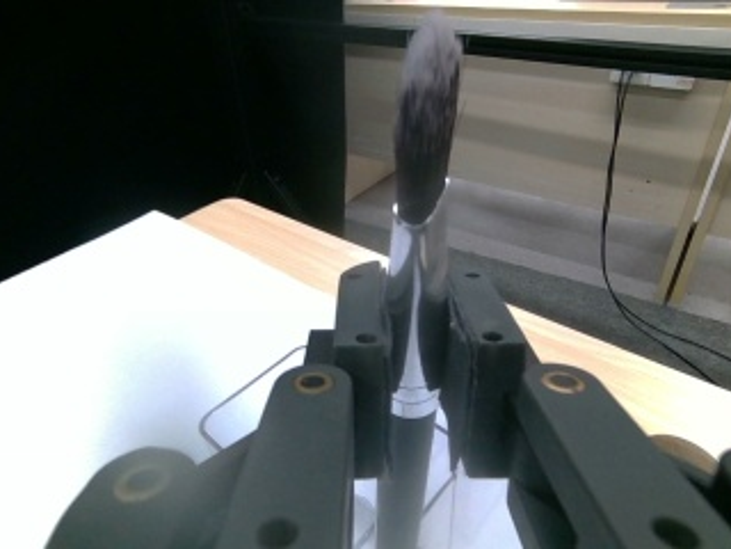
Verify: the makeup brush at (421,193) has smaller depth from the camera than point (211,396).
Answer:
Yep.
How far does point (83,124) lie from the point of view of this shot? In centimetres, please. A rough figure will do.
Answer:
89 cm, roughly.
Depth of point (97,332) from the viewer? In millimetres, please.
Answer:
400 mm from the camera.
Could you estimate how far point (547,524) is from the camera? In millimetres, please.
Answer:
64 mm.
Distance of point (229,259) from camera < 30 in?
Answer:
Yep.
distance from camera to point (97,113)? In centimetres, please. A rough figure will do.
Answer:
90 cm or so.
